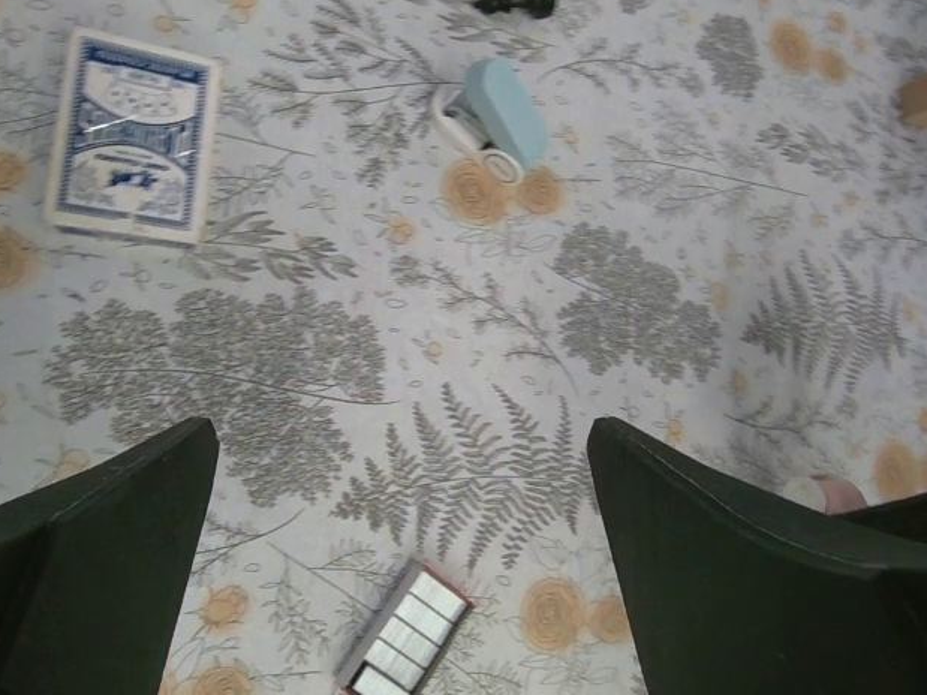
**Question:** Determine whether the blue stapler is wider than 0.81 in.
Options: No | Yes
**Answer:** Yes

